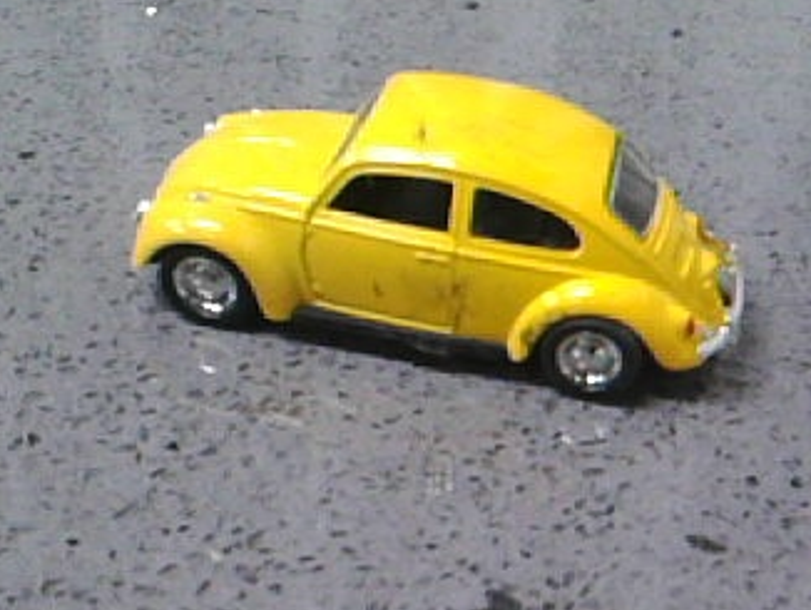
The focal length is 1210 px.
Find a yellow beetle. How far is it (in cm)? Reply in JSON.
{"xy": [471, 210], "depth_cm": 20.1}
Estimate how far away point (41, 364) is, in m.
0.204
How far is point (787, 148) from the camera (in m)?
0.302
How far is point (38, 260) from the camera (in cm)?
22.8
